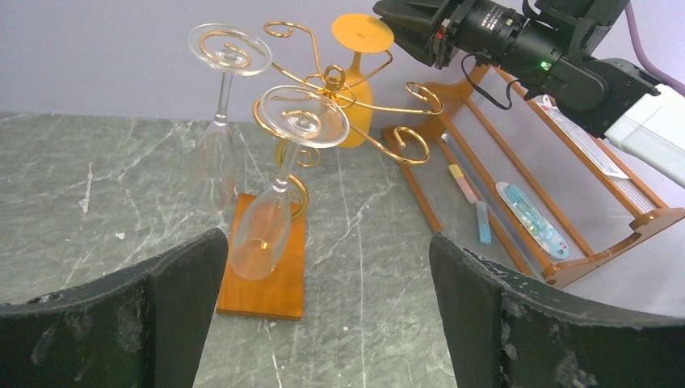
Relative to my fingers, the stem near x=227, y=76 is on my left.
The approach-axis offset between the TCP and the stem near x=227, y=76 is nineteen centimetres.
